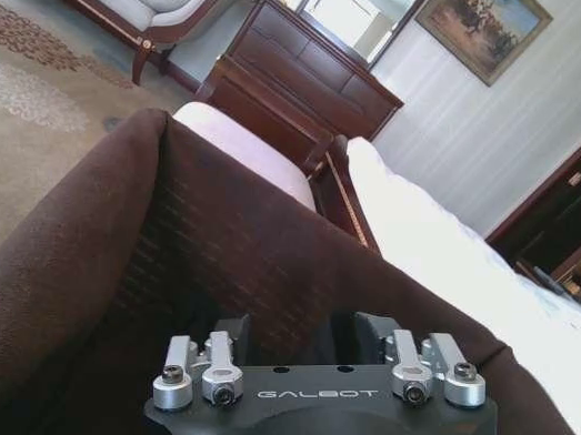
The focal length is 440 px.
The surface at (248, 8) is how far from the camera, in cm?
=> 299.4
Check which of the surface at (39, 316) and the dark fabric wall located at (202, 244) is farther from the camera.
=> dark fabric wall located at (202, 244)
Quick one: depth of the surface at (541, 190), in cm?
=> 366.7
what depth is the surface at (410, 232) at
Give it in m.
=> 0.868
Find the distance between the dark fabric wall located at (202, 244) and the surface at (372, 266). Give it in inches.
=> 5.7
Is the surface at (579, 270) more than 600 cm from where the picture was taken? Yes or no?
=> no
